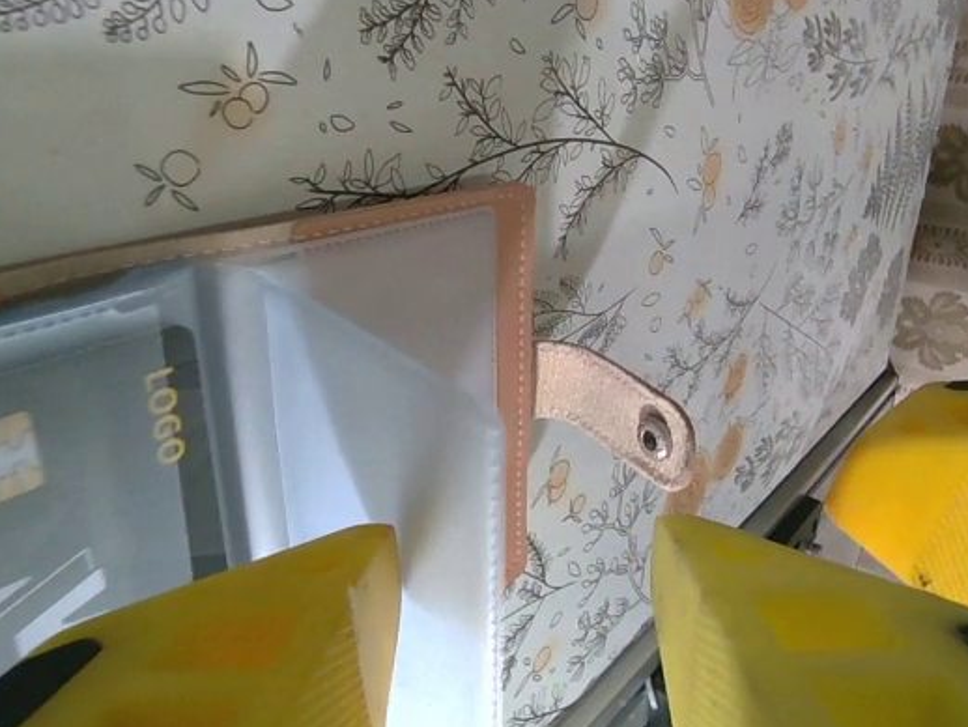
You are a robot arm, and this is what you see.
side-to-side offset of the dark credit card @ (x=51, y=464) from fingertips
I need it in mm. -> Best guess: 61 mm to the left.
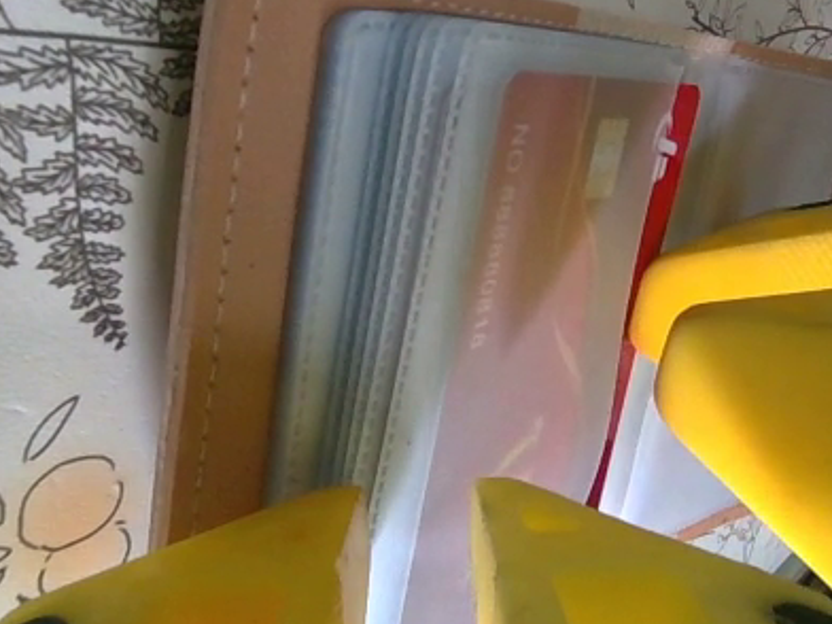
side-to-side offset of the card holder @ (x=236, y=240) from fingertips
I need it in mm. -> Best guess: 17 mm to the left.
